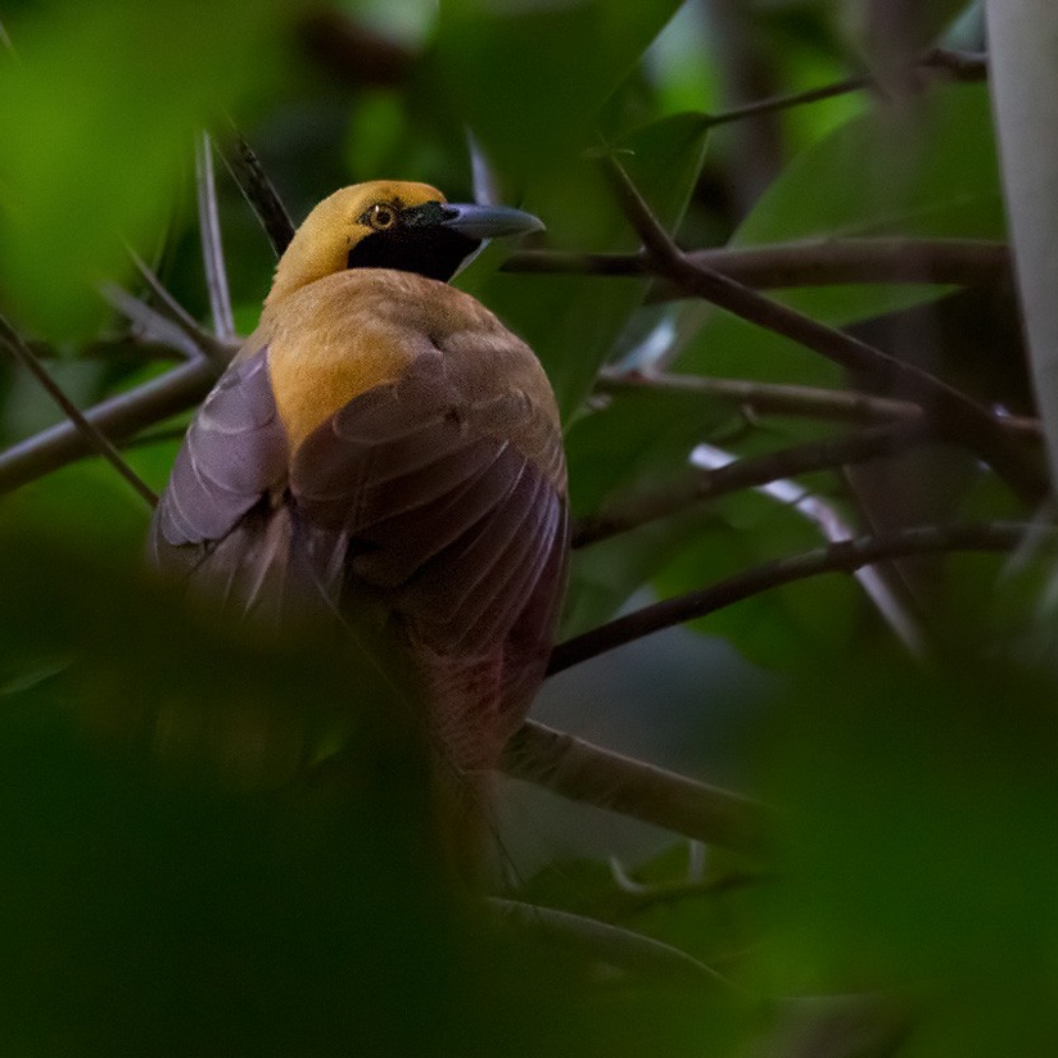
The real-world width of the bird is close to 14.4 centimetres.
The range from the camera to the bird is 82.3 centimetres.
